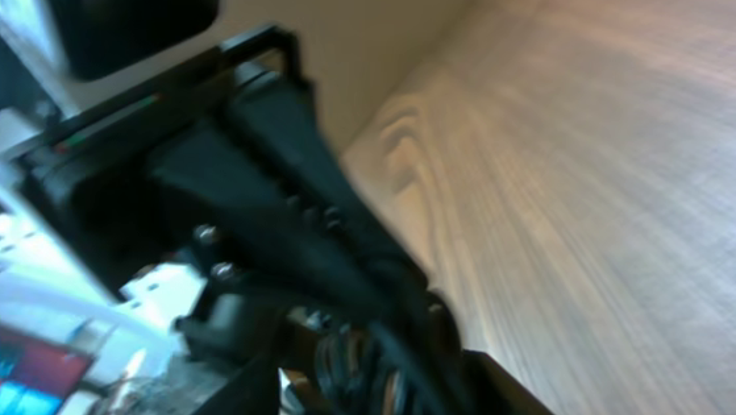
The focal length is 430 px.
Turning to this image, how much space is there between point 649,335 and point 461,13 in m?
0.663

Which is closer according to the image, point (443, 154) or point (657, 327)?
point (657, 327)

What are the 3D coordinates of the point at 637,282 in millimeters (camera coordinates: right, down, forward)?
(158, 44, 244)

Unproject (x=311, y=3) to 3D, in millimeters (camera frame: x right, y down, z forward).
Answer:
(-99, -359, 756)

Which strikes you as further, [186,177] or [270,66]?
[270,66]

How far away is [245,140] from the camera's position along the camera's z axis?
0.123 metres

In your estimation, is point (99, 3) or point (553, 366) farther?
point (553, 366)

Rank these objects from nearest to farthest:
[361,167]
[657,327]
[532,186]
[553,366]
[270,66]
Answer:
[270,66] < [657,327] < [553,366] < [532,186] < [361,167]

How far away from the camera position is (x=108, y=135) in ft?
0.358

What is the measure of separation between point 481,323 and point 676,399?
14.2cm

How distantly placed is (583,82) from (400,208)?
0.249 metres

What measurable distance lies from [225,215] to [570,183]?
11.59 inches

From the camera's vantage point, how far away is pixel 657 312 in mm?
227

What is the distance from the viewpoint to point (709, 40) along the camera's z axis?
0.294 metres

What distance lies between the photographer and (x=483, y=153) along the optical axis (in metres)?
0.453

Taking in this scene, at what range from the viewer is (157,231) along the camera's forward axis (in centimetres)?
12.8

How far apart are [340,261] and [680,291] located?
0.211 meters

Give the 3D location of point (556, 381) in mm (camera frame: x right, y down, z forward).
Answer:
(114, 105, 253)

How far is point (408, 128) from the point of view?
0.662 meters

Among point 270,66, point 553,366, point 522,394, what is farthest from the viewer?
point 553,366

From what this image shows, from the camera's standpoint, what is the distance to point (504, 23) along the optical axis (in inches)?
22.98

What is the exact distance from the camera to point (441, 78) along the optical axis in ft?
2.180

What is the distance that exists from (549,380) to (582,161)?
0.170 metres
